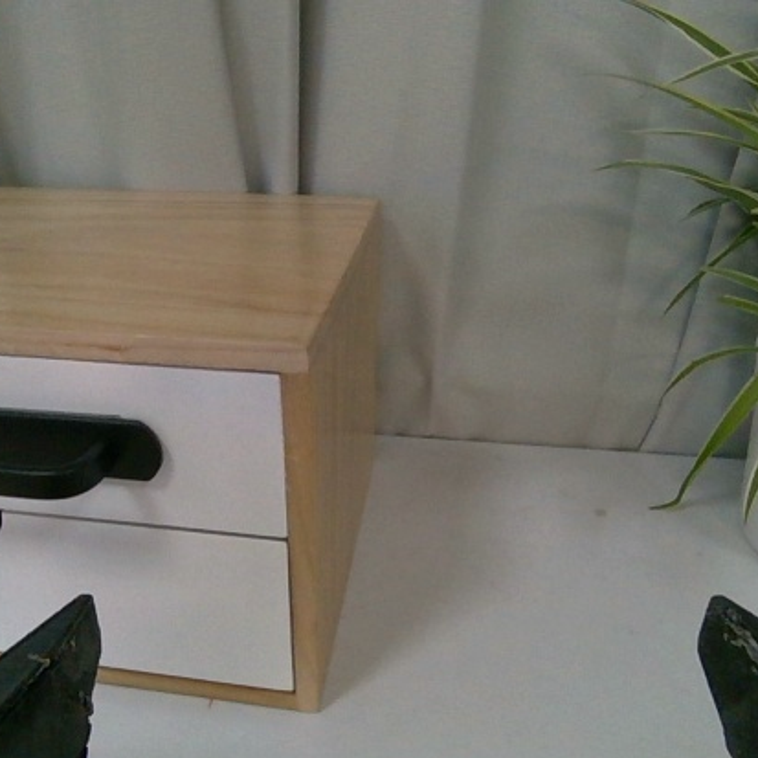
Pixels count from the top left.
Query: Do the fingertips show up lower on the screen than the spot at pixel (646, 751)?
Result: no
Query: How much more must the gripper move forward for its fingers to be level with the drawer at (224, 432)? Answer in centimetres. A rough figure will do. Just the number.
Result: 18
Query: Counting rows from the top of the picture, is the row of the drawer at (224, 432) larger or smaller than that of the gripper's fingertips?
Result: smaller
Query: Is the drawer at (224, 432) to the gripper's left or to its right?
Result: left
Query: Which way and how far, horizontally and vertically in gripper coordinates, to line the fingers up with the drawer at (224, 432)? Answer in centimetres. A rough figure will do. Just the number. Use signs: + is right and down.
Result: (-5, 7)
